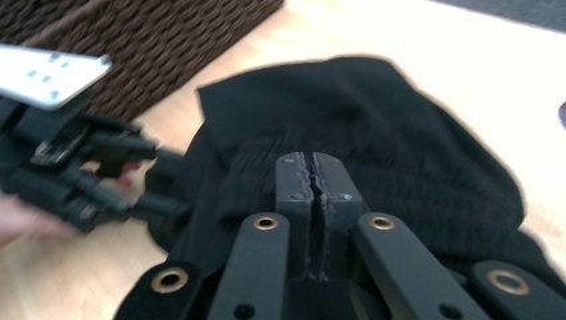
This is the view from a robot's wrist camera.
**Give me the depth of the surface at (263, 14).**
38.1 centimeters.

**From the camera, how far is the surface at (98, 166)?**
24.6 centimeters.

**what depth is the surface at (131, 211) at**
20.0 centimeters.

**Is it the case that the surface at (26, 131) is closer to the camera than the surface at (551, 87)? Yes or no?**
Yes.

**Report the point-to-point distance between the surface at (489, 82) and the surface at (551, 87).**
4.6 centimeters.

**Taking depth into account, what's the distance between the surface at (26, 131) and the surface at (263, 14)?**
30.2 centimeters.

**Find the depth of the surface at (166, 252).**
25.9 centimeters.

